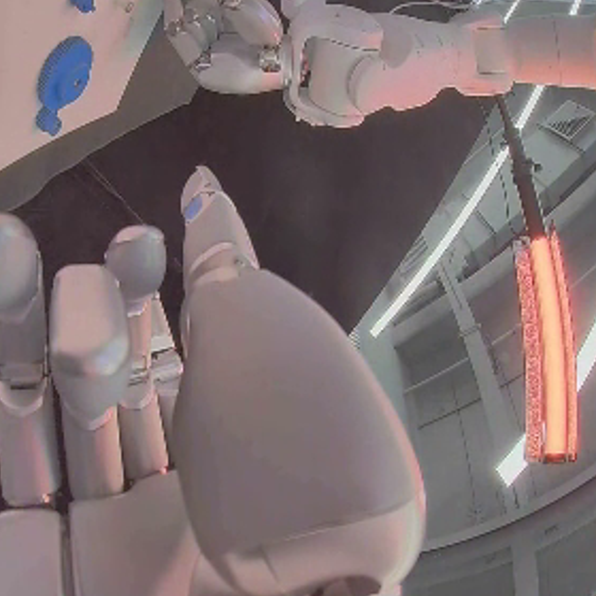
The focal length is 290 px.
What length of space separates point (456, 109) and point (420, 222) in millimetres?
481

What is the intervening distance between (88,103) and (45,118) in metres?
0.091

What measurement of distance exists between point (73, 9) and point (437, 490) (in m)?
3.074

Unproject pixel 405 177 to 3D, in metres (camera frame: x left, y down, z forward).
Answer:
(-0.504, -0.426, 1.253)

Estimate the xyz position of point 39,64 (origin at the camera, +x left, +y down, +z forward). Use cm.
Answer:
(19.0, -15.2, 13.1)

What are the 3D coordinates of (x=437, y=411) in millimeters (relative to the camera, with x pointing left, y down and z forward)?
(-1426, 881, 2699)

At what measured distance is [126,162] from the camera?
2.597ft

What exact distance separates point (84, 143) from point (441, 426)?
3.128 meters

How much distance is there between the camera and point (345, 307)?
4.610 ft

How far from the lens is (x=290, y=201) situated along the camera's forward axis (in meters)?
1.165

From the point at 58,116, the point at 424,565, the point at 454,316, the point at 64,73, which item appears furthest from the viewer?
the point at 454,316

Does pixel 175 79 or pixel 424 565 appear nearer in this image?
pixel 175 79

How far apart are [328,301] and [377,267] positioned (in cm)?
26.8

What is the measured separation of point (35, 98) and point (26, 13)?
7.9cm

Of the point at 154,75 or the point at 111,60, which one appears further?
the point at 154,75

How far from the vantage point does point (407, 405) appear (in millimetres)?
2752

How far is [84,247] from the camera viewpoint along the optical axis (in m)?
0.656

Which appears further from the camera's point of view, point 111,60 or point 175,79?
point 175,79

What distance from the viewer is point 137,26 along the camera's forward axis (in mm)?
228

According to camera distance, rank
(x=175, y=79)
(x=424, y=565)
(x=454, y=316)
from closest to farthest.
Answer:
(x=175, y=79), (x=424, y=565), (x=454, y=316)

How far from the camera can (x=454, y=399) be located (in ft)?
8.703

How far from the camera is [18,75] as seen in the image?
115 mm

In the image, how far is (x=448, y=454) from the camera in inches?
96.68
